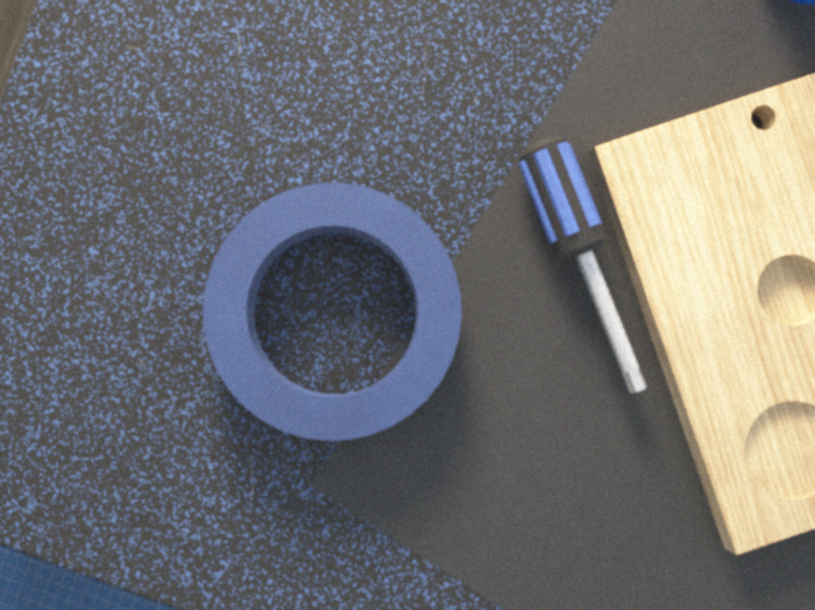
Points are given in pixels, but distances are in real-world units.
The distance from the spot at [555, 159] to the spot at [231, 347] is 7 inches.
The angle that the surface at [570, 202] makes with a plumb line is 82°.
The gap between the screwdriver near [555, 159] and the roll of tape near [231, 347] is 2 inches.
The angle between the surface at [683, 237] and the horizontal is 0°.
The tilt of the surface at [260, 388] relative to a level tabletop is 0°.
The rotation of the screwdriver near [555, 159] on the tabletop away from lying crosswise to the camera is 69°.
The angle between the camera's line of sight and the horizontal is 86°.
